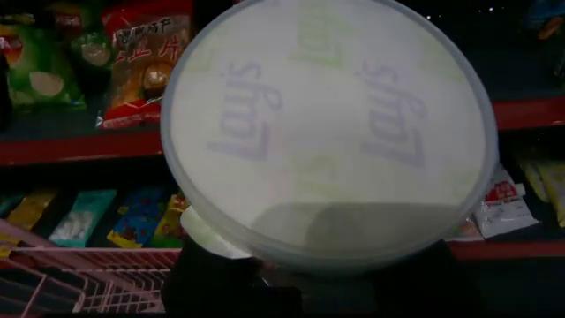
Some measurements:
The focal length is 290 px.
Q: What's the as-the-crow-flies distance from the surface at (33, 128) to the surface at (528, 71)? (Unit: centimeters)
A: It's about 86.8cm.
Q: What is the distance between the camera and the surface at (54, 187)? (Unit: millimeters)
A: It's about 1011mm away.
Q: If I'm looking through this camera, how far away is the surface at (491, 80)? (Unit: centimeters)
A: Roughly 43.4cm from the viewpoint.
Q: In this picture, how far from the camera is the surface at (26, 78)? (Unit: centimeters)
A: It's 54.3cm away.
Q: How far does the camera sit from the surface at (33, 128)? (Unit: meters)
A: That's 0.551m.
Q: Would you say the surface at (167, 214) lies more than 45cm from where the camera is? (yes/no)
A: yes
